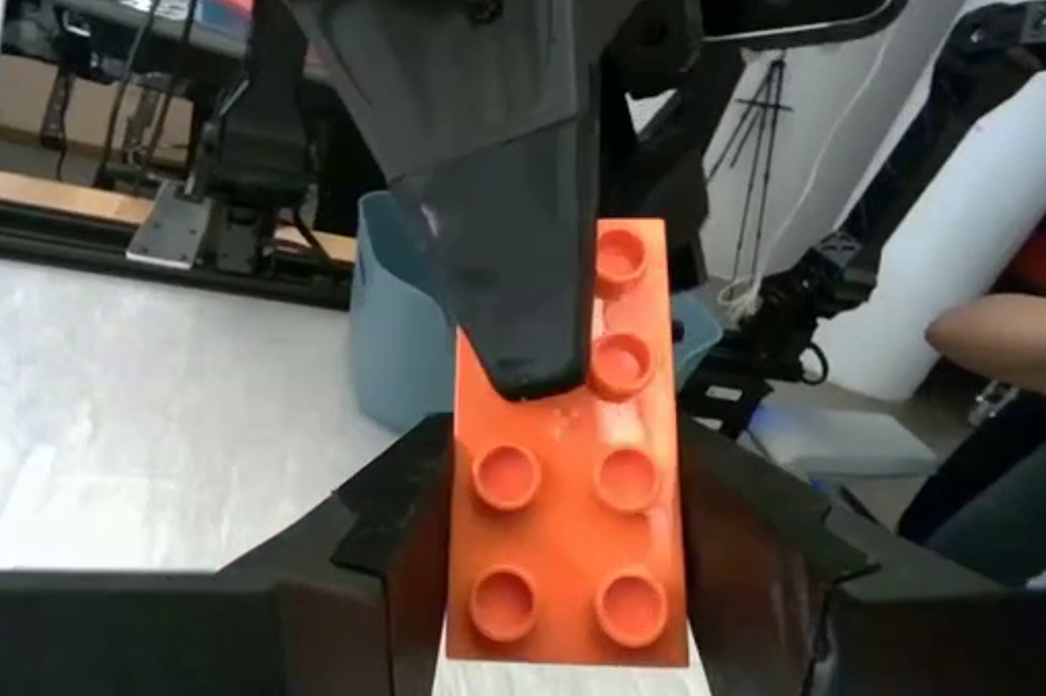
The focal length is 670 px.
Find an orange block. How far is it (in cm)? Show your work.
Position in the image: (568, 563)
Opposite edges: (457, 442), (675, 442)
Size in pixels = 675 - 457 = 218 px
True size ≈ 3.0 cm
Distance = focal length · true size / size in pixels = 670 · 3.0 / 218 = 9.2 cm
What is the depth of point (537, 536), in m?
0.087
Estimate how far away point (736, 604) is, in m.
0.073
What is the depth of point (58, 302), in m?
0.490
